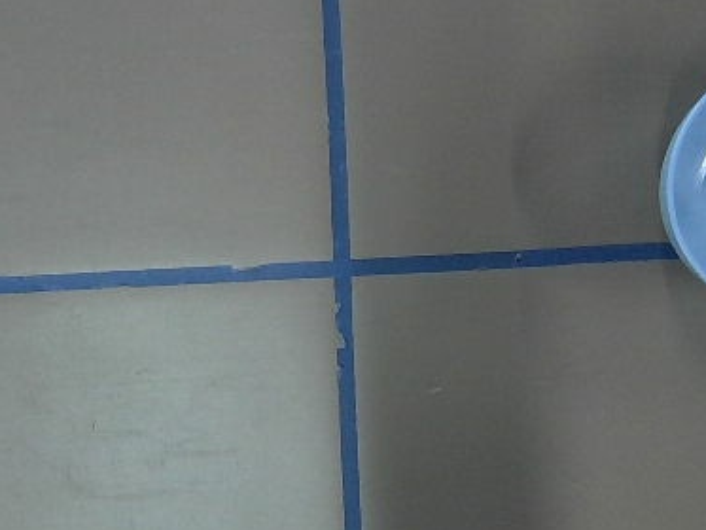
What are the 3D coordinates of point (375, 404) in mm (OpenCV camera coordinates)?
(13, 82, 515)

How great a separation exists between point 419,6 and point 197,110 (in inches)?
5.43

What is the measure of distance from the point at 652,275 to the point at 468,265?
0.105m

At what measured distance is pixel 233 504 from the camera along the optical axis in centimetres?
51.2

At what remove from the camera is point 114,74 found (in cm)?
50.1

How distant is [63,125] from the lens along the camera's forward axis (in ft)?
1.642

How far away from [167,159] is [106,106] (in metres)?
0.046

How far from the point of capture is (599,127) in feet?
1.699

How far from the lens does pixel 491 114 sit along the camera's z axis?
0.514 m

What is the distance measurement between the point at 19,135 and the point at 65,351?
5.05 inches

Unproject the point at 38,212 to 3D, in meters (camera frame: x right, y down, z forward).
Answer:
(-0.183, -0.031, 0.501)

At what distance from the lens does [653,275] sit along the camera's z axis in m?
0.522

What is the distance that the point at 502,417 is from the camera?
0.519 m

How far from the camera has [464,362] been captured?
1.696ft

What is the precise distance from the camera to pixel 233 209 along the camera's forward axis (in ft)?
1.663

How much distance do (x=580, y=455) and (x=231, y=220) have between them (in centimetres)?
24.5

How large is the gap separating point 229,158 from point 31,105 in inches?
4.68

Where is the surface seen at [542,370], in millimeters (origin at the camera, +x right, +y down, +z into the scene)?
(109, 61, 520)
